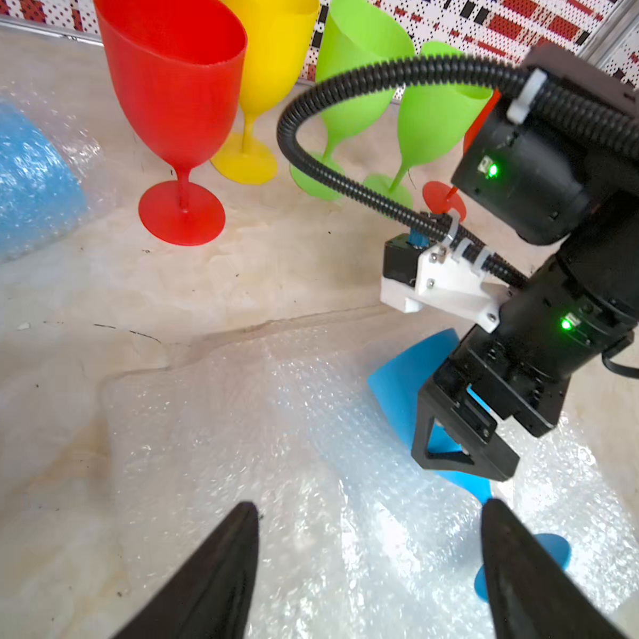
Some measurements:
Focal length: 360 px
- Say the red goblet near [175, 45] is blown leftward. Does it drift toward the middle or the edge of the image?
- The edge
- On which side of the red goblet near [175, 45], right or left as the camera sees it, should a brace go so it doesn't tip when the gripper pushes it sideways?
- Left
